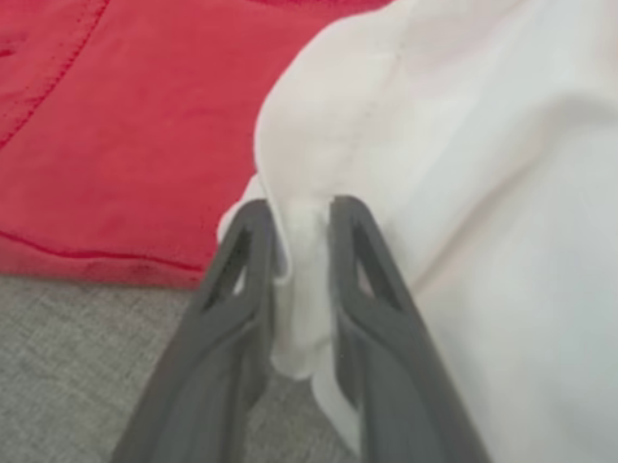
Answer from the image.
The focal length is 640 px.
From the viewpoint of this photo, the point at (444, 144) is 10 centimeters away.
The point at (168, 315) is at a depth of 12 centimeters.
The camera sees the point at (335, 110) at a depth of 11 centimeters.
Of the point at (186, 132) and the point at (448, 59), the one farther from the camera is the point at (186, 132).
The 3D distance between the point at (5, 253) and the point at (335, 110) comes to 7 centimeters.
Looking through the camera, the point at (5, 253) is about 13 centimeters away.
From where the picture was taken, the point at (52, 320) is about 12 centimeters away.
